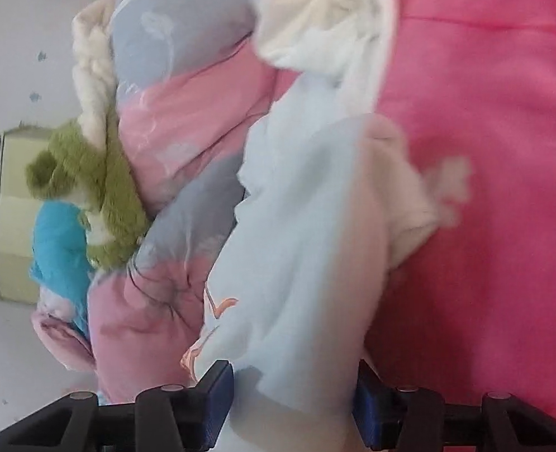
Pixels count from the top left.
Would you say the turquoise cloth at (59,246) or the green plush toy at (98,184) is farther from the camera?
the turquoise cloth
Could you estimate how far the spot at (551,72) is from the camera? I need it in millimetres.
around 112 millimeters
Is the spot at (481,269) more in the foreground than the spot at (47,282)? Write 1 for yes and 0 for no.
1
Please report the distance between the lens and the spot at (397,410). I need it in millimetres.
around 90 millimeters
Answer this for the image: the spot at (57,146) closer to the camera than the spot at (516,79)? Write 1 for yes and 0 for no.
0
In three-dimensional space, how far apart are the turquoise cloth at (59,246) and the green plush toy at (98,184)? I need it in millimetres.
around 263 millimeters
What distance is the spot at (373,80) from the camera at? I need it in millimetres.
around 241 millimeters
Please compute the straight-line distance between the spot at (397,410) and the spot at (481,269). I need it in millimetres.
around 67 millimeters
